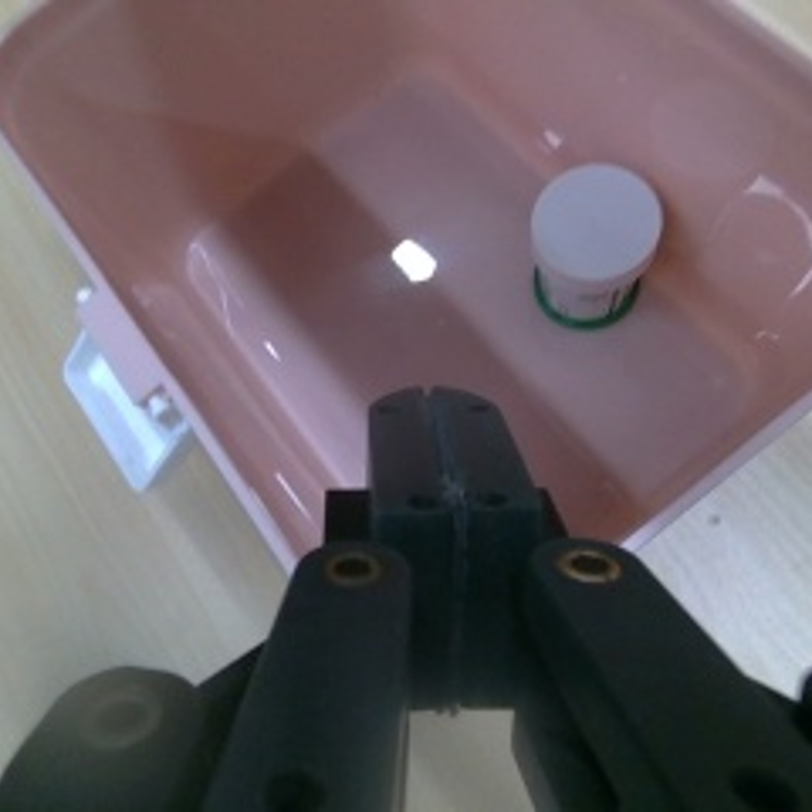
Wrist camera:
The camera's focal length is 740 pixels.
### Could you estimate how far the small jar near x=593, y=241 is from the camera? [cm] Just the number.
23.1

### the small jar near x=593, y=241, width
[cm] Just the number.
3.8

